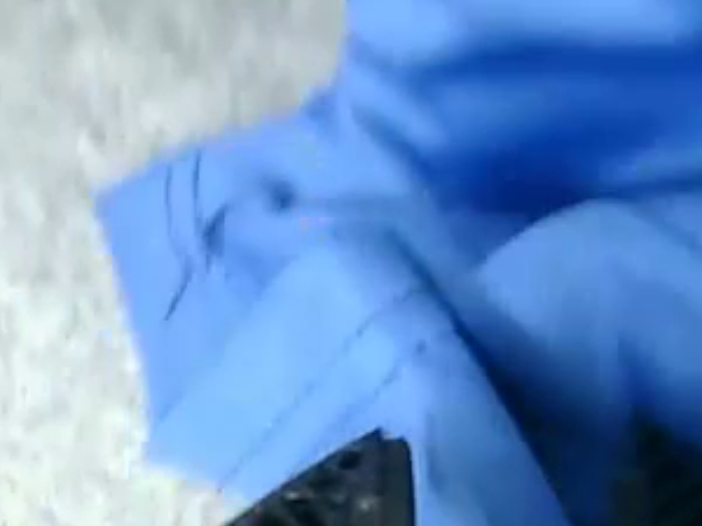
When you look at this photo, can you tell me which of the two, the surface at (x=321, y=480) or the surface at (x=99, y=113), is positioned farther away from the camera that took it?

It's the surface at (x=99, y=113).

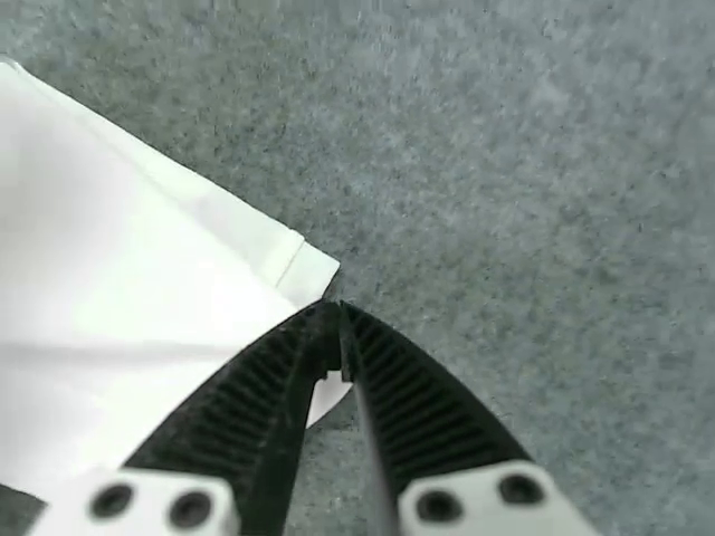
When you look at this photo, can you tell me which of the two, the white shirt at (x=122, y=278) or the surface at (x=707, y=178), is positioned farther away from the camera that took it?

It's the surface at (x=707, y=178).

